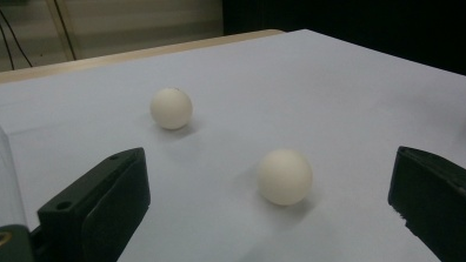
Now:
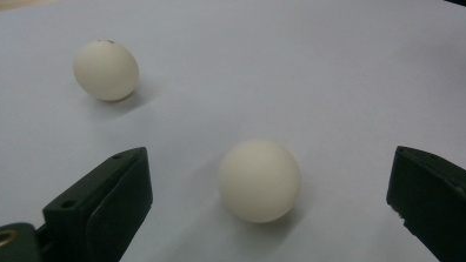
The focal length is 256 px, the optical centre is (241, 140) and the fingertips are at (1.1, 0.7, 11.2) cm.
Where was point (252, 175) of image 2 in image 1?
[281, 168]
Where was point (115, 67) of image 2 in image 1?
[177, 106]
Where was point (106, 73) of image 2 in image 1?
[173, 109]
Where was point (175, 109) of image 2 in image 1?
[218, 136]
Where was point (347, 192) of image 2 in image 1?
[350, 192]
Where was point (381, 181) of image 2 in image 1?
[381, 188]
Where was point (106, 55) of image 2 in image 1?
[172, 97]
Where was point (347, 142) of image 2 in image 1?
[351, 160]
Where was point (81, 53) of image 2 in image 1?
[156, 95]
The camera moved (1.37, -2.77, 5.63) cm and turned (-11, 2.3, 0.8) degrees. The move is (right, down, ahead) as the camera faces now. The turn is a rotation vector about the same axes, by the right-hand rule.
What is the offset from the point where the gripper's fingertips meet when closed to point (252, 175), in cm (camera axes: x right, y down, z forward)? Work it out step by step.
In image 1: (281, 168)
Lens distortion: small
Without the rotation = (281, 168) rotated by (11, -2.3, -0.8) degrees = (270, 118)
Shift in y = 118 − 175 = -57 px
Pixels from centre = 118 − 140 = -22 px
Depth = (focal length × move down − pixels from centre × move ahead) / shift = (256 × (-2.77) − (-22) × 5.63) / (-57) = (-709.12 − (-123.86)) / (-57) = -585.26 / (-57) = 10.3 cm
Right of the camera = (x − centre x) × depth / focal length = (252 − 241) × 10.3 / 256 = 0.4 cm
Down from the camera = (y − centre y) × depth / focal length = (175 − 140) × 10.3 / 256 = 1.4 cm
From the fingertips = (right, down, depth) − fingertips = (0.4, 1.4, 10.3) − (1.1, 0.7, 11.2) = (-0.7, 0.7, -0.9) cm
Is that point where the fingertips would close? yes
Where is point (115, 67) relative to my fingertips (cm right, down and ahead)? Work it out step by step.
In image 1: (177, 106)
Lens distortion: small
Without the rotation = (177, 106) rotated by (11, -2.3, -0.8) degrees = (162, 54)
Shift in x = 162 − 115 = 47 px
Pixels from centre = 162 − 241 = -79 px
Depth = (focal length × move right − pixels from centre × move ahead) / shift = (256 × 1.37 − (-79) × 5.63) / 47 = (350.72 − (-444.77)) / 47 = 795.49 / 47 = 16.9 cm
Right of the camera = (x − centre x) × depth / focal length = (115 − 241) × 16.9 / 256 = -8.3 cm
Down from the camera = (y − centre y) × depth / focal length = (67 − 140) × 16.9 / 256 = -4.8 cm
From the fingertips = (right, down, depth) − fingertips = (-8.3, -4.8, 16.9) − (1.1, 0.7, 11.2) = (-9.4, -5.5, 5.7) cm
Is that point where the fingertips would close? no
